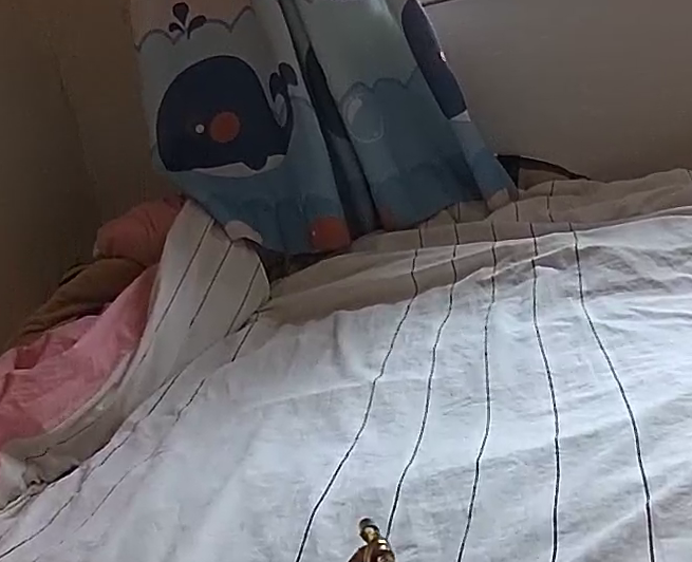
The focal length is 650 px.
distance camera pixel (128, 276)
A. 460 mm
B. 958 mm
B. 958 mm
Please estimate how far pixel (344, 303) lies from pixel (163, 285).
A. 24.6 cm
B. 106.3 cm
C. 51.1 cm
A. 24.6 cm
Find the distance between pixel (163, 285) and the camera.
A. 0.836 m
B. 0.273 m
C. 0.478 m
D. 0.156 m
A. 0.836 m
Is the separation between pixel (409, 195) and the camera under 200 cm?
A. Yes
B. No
A. Yes
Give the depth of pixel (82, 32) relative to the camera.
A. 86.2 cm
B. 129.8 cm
B. 129.8 cm
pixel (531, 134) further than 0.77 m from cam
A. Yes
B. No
A. Yes
